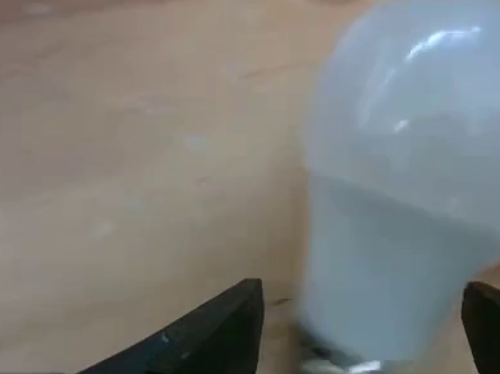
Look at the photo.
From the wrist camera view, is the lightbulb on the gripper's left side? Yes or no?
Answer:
no
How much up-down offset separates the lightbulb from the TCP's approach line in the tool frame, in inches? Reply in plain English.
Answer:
According to the wrist camera, the lightbulb sits relative to the claw's center line at 0.9 inches up.
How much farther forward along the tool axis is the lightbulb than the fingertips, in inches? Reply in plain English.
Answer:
Along the gripper's pointing direction, the lightbulb lies ahead of the fingertips by 0.7 inches.
